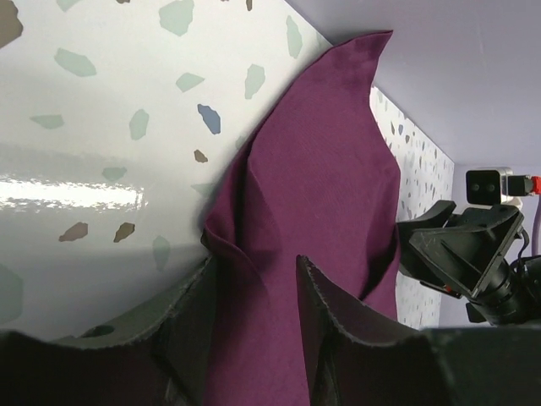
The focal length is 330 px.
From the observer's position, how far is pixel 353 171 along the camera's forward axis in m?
0.258

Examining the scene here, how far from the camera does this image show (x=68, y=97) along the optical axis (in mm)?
97

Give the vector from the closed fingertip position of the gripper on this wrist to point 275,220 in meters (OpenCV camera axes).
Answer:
(0.008, -0.017, 0.027)

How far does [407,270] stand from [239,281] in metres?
0.252

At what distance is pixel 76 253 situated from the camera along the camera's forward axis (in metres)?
0.101

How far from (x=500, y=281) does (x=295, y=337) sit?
0.825ft

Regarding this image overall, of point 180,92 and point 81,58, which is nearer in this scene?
point 81,58

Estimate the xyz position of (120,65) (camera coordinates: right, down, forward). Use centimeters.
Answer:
(-5.2, -4.7, 10.8)

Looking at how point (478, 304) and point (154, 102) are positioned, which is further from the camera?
point (478, 304)

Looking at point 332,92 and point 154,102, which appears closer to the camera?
point 154,102

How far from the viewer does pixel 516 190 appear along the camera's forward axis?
0.346 metres

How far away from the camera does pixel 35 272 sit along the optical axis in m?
0.093

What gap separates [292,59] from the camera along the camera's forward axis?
0.613ft

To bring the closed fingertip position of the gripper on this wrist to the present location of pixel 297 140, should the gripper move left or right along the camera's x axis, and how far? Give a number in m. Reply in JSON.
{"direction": "right", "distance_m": 0.021}

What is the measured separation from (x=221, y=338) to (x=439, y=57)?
246 millimetres

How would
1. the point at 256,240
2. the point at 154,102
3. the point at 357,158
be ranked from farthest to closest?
the point at 357,158, the point at 256,240, the point at 154,102

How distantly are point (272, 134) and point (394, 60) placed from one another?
147 millimetres

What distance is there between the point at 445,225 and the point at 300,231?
0.233 metres

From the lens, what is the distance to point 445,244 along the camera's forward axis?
0.966ft

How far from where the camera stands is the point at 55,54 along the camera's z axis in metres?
0.093

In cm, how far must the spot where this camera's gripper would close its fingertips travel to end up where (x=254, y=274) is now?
1.0

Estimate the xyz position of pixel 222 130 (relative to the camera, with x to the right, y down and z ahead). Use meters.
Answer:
(-0.024, -0.034, 0.147)

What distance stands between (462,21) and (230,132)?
0.163 m

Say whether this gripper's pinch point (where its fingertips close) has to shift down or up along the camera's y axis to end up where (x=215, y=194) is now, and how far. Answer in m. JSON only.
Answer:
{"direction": "up", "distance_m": 0.030}

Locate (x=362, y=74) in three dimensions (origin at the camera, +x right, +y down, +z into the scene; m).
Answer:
(0.061, -0.093, 0.232)

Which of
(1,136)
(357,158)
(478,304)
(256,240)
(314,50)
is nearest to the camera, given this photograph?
(1,136)

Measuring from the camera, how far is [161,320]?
0.261ft
